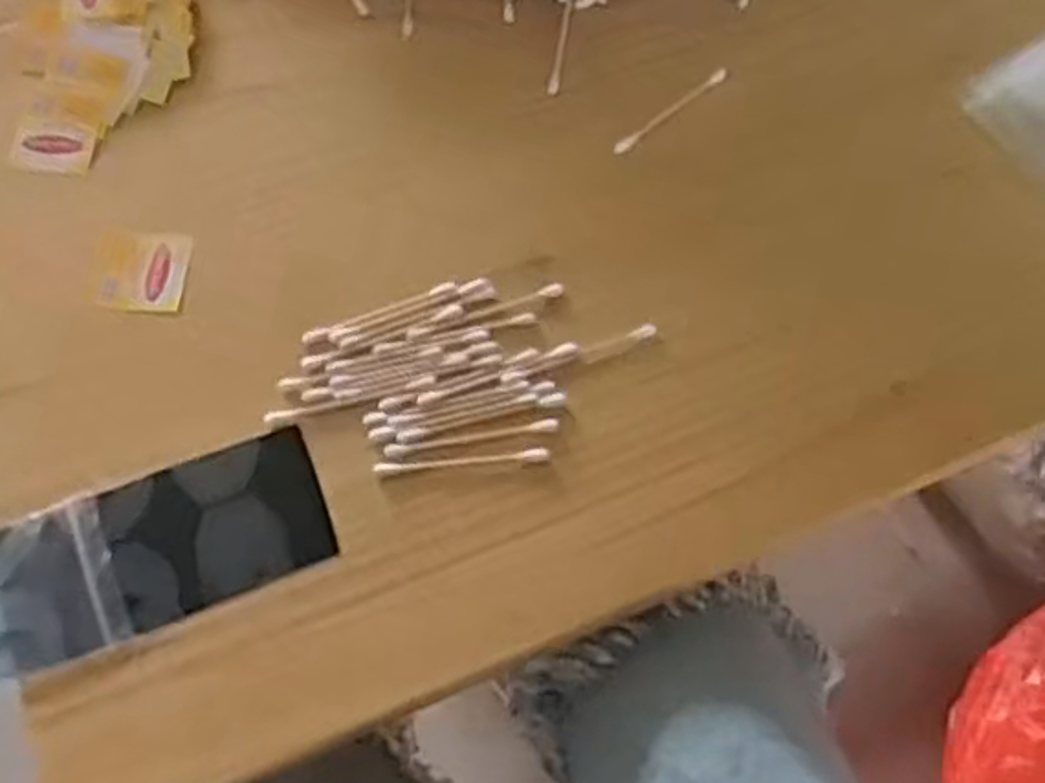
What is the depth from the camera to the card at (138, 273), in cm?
51.4
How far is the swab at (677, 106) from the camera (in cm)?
55.4
